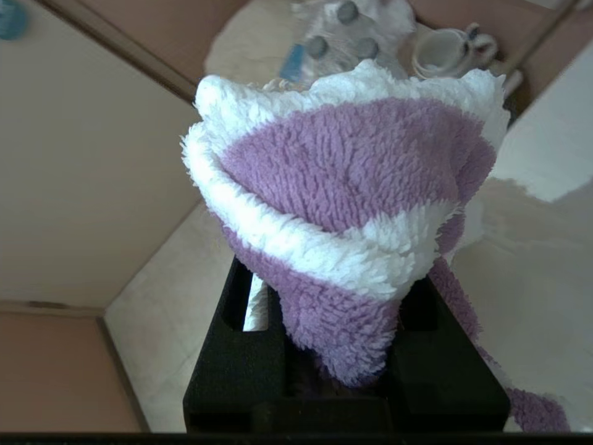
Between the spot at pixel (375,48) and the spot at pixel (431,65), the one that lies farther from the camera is the spot at pixel (431,65).
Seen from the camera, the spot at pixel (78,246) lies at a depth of 54.3 inches.
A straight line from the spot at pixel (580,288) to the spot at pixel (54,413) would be 58.9 inches long.
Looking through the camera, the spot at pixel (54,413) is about 49.1 inches away.
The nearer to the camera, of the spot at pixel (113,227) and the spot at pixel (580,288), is the spot at pixel (580,288).
